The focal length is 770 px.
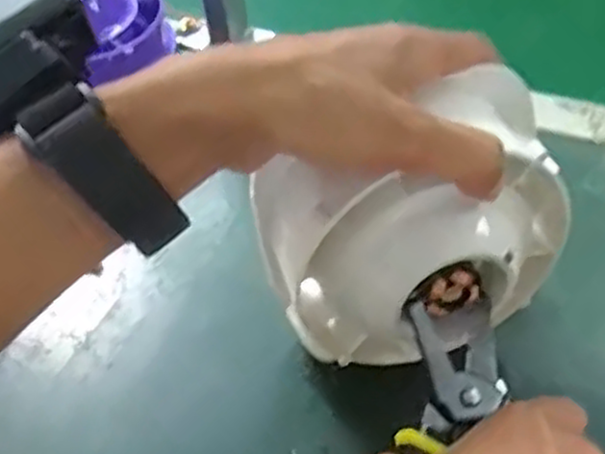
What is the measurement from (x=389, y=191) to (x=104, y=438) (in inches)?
7.49

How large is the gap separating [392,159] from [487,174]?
0.123 feet

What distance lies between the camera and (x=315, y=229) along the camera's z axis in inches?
12.09

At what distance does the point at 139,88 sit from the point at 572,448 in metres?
0.196

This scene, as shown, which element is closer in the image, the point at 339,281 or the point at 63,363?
the point at 339,281

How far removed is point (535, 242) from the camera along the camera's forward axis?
0.351 metres

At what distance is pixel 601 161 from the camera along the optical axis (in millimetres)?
476

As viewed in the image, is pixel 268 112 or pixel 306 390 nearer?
pixel 268 112

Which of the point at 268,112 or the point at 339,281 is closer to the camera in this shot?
the point at 268,112

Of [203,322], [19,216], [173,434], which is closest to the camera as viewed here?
[19,216]

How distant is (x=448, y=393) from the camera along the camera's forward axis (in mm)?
308

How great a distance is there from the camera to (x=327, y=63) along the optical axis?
26.8cm

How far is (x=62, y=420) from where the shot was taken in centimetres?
38.4

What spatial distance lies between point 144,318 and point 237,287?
0.053 meters

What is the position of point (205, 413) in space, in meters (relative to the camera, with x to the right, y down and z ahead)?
(-0.048, 0.093, 0.383)

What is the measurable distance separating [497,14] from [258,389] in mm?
704

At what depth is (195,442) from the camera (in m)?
0.373

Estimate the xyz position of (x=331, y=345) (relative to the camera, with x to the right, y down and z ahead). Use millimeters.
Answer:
(14, 57, 369)

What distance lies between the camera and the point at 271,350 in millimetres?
402

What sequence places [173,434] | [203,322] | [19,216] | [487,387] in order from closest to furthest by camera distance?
[19,216] < [487,387] < [173,434] < [203,322]

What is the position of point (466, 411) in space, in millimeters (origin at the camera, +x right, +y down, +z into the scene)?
(66, 74, 308)

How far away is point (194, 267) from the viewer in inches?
17.26

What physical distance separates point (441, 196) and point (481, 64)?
6.3 cm
